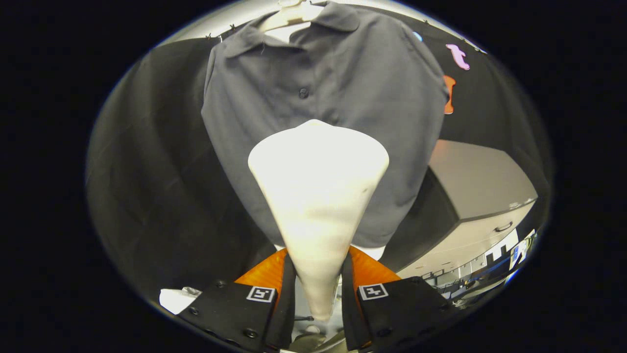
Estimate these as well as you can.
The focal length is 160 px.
Q: distance from camera to the dark grey short-sleeved polo shirt at (343, 83)?
A. 16.9 cm
B. 10.9 cm
A: A.
Q: distance from camera to the point at (286, 272)?
A. 2.5 cm
B. 9.4 cm
C. 18.3 cm
D. 4.8 cm
A: B.
Q: distance from camera to the point at (337, 107)?
A. 2.2 cm
B. 4.5 cm
C. 19.1 cm
D. 9.3 cm
A: C.
Q: distance from camera to the point at (330, 109)?
A. 10.9 cm
B. 19.4 cm
A: B.
Q: distance from camera to the point at (230, 121)?
A. 11.7 cm
B. 21.6 cm
A: B.
Q: distance from camera to the point at (288, 64)?
A. 15.2 cm
B. 33.4 cm
A: A.
Q: If I'm looking through this camera, how far away is the point at (419, 130)?
A. 84.1 cm
B. 18.2 cm
C. 180.6 cm
D. 39.1 cm
A: B.
